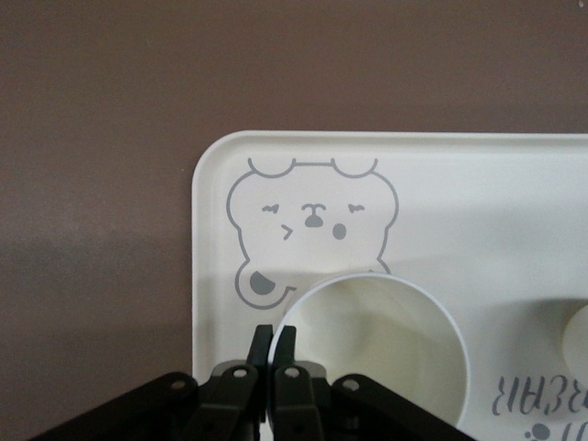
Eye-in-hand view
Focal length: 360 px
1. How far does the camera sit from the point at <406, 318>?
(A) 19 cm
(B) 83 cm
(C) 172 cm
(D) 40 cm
(A) 19 cm
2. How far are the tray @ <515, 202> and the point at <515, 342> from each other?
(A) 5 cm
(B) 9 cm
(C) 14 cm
(B) 9 cm
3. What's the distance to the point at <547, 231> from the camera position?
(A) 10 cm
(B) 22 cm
(B) 22 cm
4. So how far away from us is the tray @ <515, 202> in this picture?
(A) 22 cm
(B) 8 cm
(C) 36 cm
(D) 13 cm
(A) 22 cm
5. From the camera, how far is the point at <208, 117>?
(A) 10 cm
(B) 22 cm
(B) 22 cm
